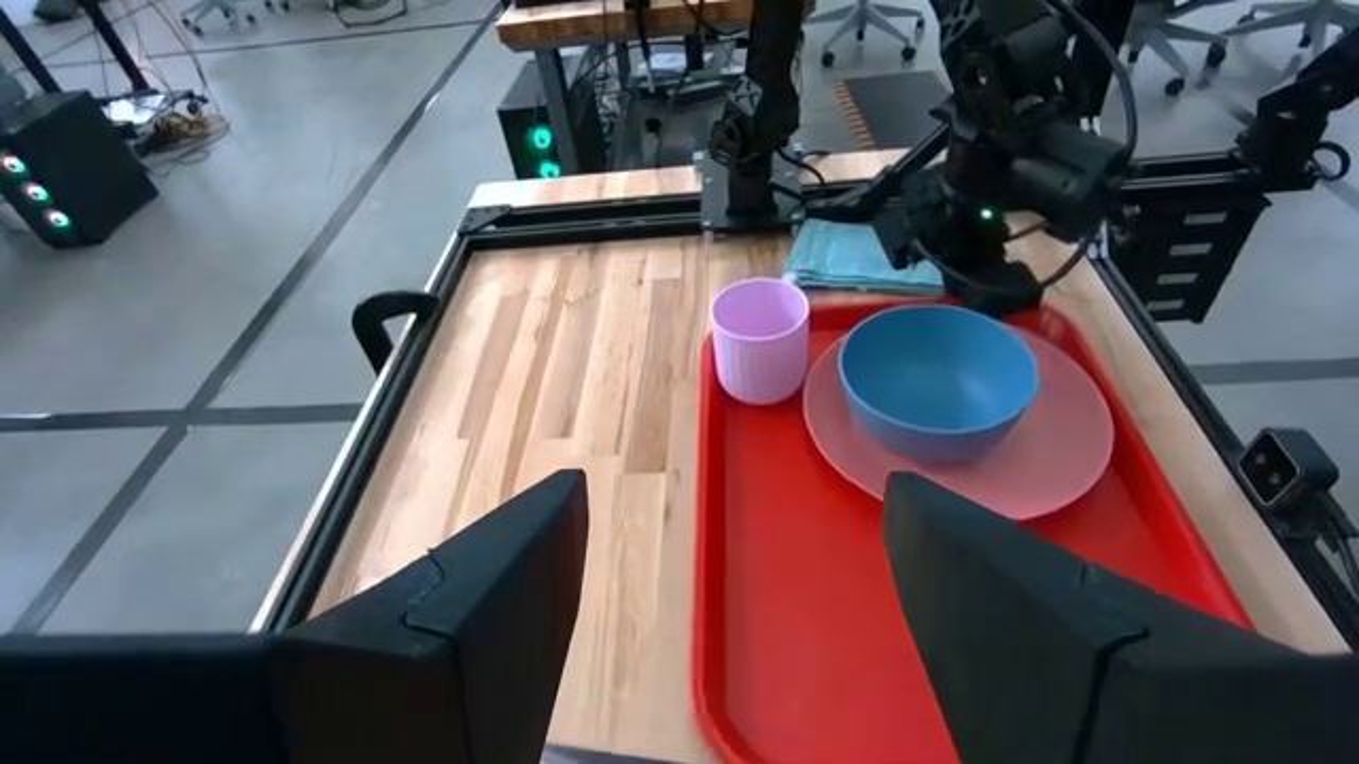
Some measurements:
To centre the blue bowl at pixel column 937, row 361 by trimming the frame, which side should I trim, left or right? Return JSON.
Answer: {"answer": "left"}
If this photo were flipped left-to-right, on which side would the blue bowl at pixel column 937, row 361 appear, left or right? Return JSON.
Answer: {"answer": "left"}
